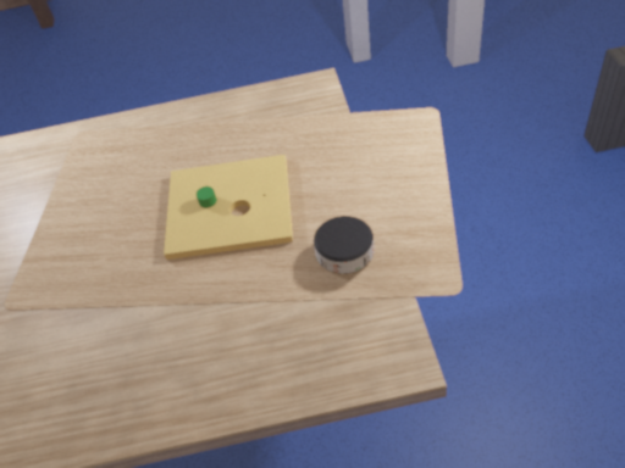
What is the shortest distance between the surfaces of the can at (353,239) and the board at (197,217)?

3.8 cm.

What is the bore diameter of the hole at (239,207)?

3.4 cm.

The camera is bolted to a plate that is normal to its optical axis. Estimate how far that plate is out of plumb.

49°.

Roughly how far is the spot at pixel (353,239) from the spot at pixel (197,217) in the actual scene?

25.5 cm.

